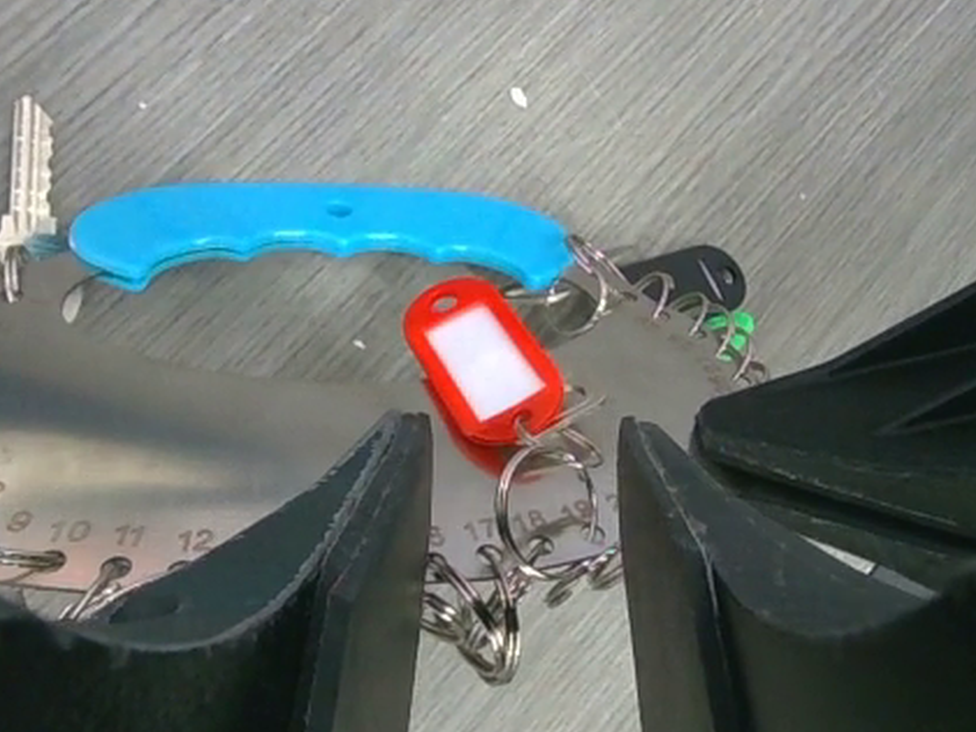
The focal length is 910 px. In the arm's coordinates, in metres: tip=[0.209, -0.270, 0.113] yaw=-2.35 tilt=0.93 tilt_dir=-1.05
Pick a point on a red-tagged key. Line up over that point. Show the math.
Red-tagged key: at (490, 371)
Spot straight below the gripper: (472, 412)
Offset right in the picture ≈ 0.005 m
Offset up in the picture ≈ 0.008 m
Picture right, in the arm's axes = (cos(yaw), sin(yaw)) = (cos(-2.35), sin(-2.35)) = (-0.703, -0.711)
Picture up, in the arm's axes = (-sin(yaw), cos(yaw)) = (0.711, -0.703)
Move = offset right × picture right + offset up × picture up = 0.005 × (-0.703, -0.711) + 0.008 × (0.711, -0.703) = (0.002, -0.009) m
Target = tip + move = (0.209, -0.270) + (0.002, -0.009) = (0.211, -0.279) m
Length of the move = √(0.002² + (-0.009)²) = 0.009 m
Already lined up (within 0.02 m)? 0.009 < 0.02, so yes
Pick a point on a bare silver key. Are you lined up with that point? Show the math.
Bare silver key: at (26, 225)
Spot straight below the gripper: (472, 412)
Offset right in the picture ≈ -0.087 m
Offset up in the picture ≈ 0.040 m
Picture right, in the arm's axes = (cos(yaw), sin(yaw)) = (cos(-2.35), sin(-2.35)) = (-0.703, -0.711)
Picture up, in the arm's axes = (-sin(yaw), cos(yaw)) = (0.711, -0.703)
Move = offset right × picture right + offset up × picture up = -0.087 × (-0.703, -0.711) + 0.040 × (0.711, -0.703) = (0.090, 0.034) m
Target = tip + move = (0.209, -0.270) + (0.090, 0.034) = (0.299, -0.236) m
Length of the move = √(0.090² + 0.034²) = 0.096 m
Lined up (within 0.02 m)? 0.096 ≥ 0.02, so no
